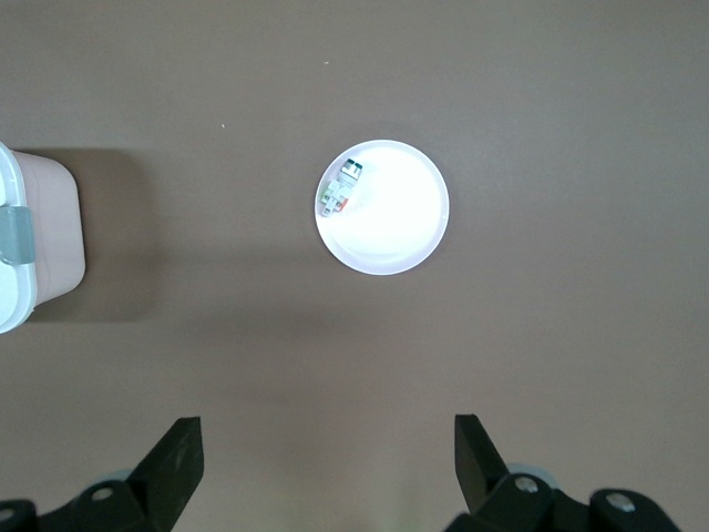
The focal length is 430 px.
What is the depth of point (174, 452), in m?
0.126
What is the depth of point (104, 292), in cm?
65.0
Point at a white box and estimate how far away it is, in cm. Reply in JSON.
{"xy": [17, 238], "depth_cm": 47.6}
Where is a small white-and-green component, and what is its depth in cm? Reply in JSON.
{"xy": [341, 185], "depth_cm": 57.8}
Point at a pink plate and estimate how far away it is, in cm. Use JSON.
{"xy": [392, 221], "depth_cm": 61.1}
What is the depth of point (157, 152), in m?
0.613
